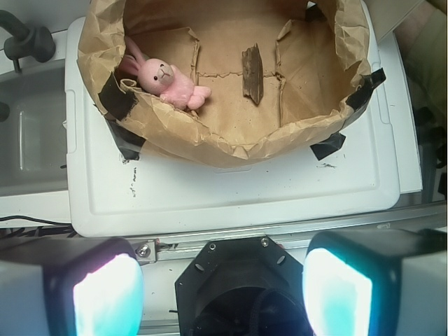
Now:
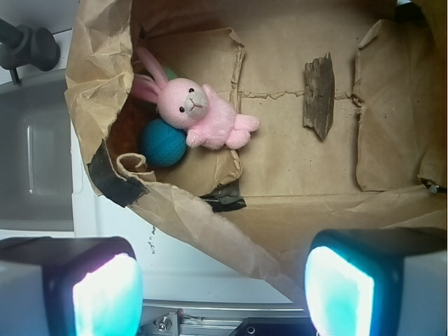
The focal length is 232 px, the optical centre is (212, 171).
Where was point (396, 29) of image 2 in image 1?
[305, 27]
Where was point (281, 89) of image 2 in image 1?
[227, 71]
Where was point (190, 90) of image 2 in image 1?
[161, 65]
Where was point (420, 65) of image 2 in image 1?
[323, 50]
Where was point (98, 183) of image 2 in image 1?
[105, 103]
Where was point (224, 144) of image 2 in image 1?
[186, 106]
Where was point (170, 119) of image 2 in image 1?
[147, 85]
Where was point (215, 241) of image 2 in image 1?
[176, 126]
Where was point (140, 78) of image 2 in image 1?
[126, 57]
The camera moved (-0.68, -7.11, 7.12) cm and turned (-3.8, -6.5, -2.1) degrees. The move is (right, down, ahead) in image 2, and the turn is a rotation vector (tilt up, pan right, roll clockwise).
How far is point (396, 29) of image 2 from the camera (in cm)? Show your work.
In image 1: (305, 27)
Lens distortion: too large to triangulate
Estimated depth ≈ 18.4 cm
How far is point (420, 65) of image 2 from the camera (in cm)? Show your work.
In image 1: (323, 50)
Lens distortion: too large to triangulate
Estimated depth ≈ 17.9 cm
